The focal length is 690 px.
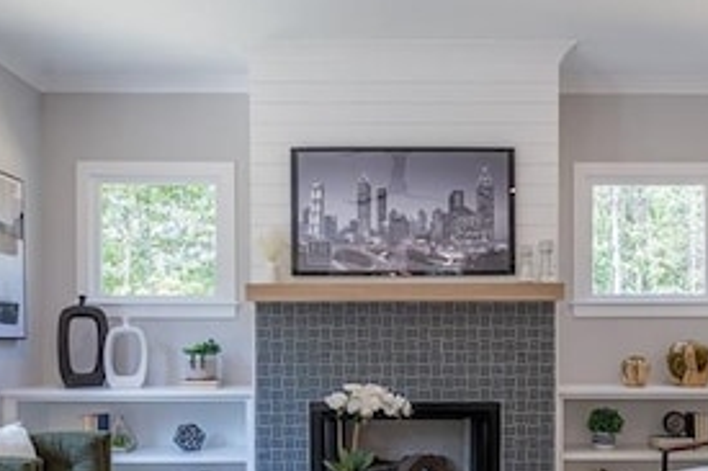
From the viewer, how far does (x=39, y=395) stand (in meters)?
4.11

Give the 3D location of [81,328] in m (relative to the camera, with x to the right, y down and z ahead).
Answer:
(-1.71, 0.62, 4.52)

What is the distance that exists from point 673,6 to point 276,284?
2.56 m

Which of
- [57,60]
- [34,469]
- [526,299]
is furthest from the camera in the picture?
[57,60]

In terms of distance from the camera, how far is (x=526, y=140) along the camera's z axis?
13.6ft

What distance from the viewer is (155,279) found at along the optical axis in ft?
15.5

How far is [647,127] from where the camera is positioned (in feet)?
15.1

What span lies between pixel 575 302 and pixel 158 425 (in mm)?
2826

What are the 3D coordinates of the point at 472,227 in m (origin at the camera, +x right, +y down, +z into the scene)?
(0.71, -0.03, 4.08)

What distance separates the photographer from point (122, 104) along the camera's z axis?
4880 mm

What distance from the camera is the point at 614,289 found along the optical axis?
447cm

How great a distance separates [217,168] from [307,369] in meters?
1.55

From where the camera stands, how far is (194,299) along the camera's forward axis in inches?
183

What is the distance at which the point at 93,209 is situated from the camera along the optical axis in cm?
478

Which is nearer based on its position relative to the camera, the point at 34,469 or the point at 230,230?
the point at 34,469

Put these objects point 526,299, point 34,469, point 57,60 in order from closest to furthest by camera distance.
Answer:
point 34,469, point 526,299, point 57,60

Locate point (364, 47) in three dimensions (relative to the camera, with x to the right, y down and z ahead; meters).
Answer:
(0.08, -1.05, 4.20)

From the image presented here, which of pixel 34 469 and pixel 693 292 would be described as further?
pixel 693 292

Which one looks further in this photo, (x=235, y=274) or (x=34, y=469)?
(x=235, y=274)

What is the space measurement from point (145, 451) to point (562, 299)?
2.74m

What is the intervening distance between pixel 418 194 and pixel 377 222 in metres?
0.29

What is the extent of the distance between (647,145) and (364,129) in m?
1.93

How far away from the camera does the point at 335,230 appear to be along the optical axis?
4.15m
